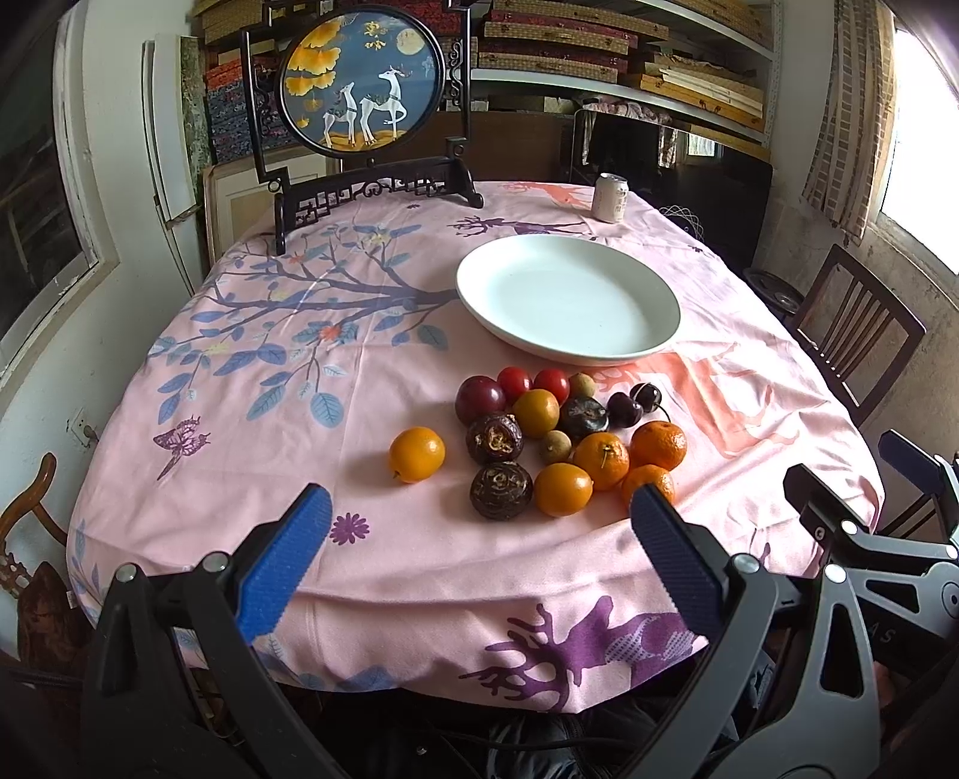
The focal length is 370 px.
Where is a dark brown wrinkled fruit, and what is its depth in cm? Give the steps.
Location: (501, 491)
Edge pixels: (470, 491), (533, 491)
Apparent span = 533 - 470 = 63 px
Real span: about 4.0 cm
Depth = focal length * real span / apparent span = 370 * 4.0 / 63 = 23.5 cm
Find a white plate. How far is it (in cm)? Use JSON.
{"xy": [577, 301], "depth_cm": 41.0}
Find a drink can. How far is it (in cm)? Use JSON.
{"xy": [611, 190], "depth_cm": 58.6}
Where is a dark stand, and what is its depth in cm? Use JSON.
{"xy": [301, 204], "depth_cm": 55.0}
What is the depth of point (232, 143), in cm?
107.0
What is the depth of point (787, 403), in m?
0.301
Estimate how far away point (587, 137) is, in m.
1.073
